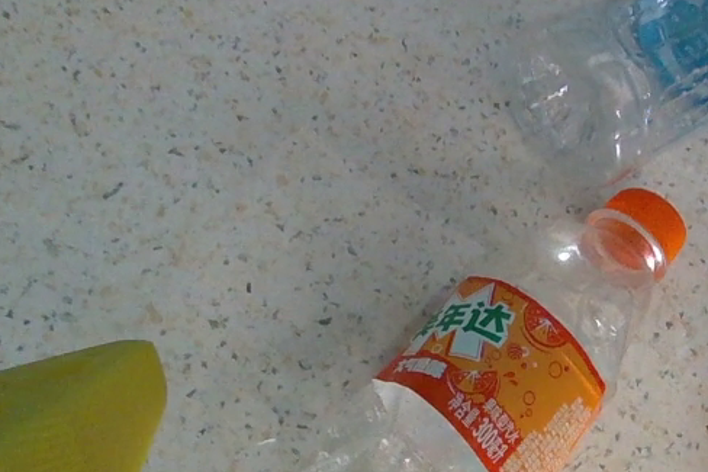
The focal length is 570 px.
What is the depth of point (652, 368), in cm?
20.9
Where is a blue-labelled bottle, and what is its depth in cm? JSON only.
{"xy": [614, 79], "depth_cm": 17.0}
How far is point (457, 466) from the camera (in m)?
0.139
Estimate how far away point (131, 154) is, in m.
0.200
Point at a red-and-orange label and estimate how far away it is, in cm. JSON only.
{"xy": [498, 366], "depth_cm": 14.5}
